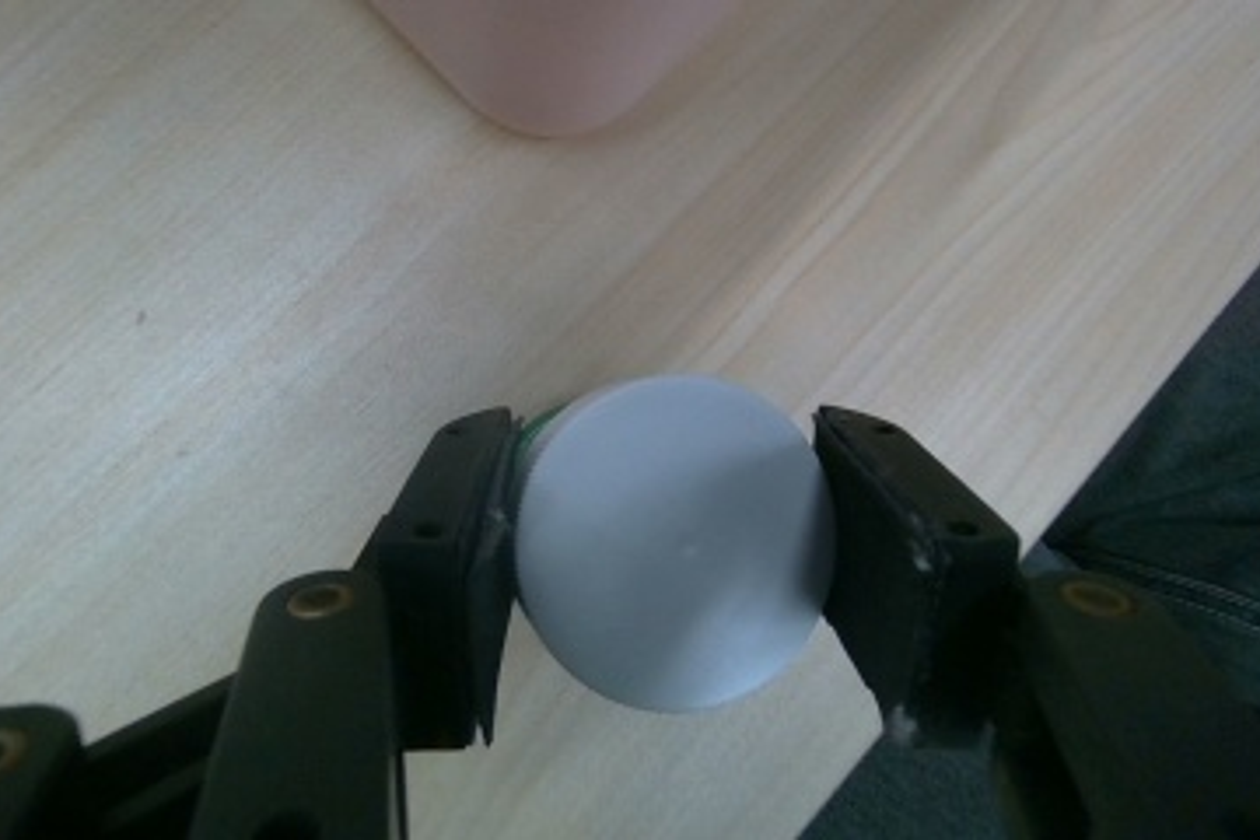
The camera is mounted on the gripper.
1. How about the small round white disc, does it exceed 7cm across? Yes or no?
No
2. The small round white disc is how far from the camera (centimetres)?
Its depth is about 7.6cm.
